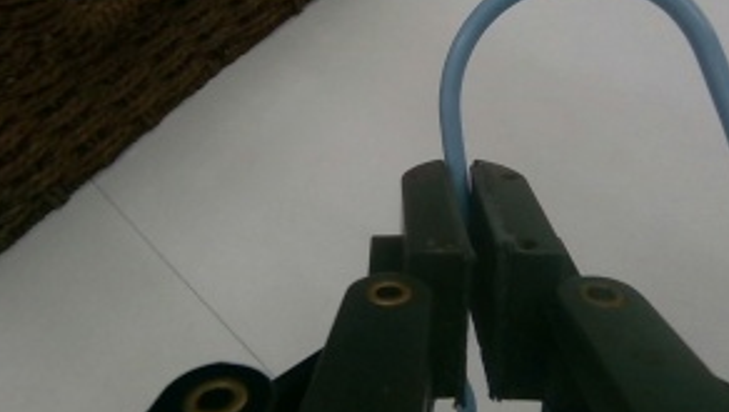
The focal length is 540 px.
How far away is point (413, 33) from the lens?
0.270m

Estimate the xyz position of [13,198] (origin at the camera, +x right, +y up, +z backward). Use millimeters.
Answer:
(-148, 4, -243)

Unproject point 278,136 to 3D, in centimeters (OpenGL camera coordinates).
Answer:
(-3.9, 3.3, -25.5)

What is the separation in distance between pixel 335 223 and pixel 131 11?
4.91 inches

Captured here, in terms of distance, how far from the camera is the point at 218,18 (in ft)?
0.875

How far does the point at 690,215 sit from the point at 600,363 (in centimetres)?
16.5

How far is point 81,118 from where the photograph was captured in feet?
0.812

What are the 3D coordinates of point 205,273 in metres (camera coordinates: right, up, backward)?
(-0.063, -0.027, -0.226)

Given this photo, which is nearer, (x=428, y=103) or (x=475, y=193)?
(x=475, y=193)

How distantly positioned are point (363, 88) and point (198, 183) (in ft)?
0.286

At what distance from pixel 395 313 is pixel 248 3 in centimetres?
24.3

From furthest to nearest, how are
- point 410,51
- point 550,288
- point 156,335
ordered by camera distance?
point 410,51
point 156,335
point 550,288

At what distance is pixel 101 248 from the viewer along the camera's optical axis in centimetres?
24.3

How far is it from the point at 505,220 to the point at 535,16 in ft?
0.687

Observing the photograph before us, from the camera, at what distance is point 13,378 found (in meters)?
0.221

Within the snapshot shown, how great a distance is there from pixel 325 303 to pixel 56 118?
0.142 metres

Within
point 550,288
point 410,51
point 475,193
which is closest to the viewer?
point 550,288

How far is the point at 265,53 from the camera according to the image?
0.285 meters

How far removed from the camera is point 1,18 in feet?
0.655

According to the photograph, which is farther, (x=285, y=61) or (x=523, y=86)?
(x=285, y=61)

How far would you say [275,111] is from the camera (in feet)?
0.862

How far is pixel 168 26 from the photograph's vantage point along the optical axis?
0.830 ft

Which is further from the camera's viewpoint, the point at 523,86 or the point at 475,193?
the point at 523,86
